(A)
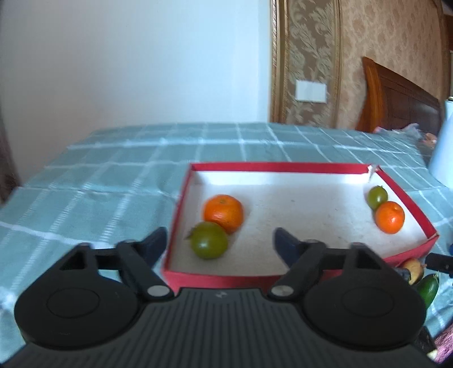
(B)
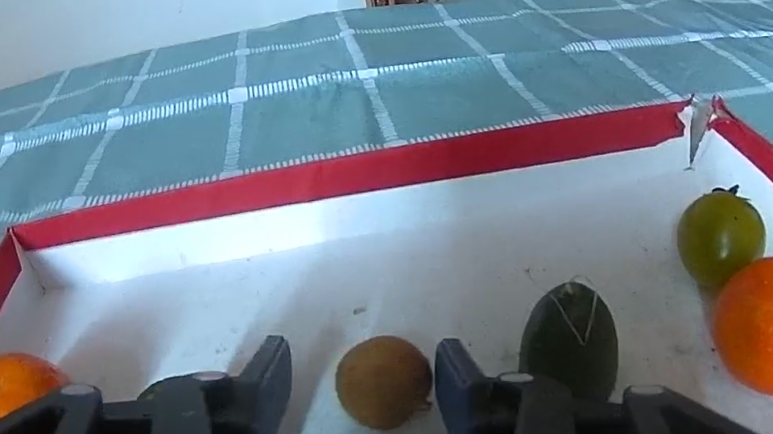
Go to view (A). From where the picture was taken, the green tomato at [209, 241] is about 17.8 centimetres away.
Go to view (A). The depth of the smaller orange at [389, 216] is 19.4 centimetres.
